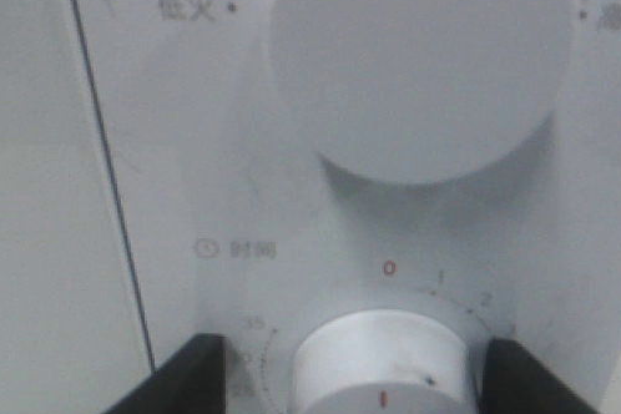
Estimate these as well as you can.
> To point directly at the larger round white knob, which way does the arm need to shift in the wrist camera view, upward or downward?
up
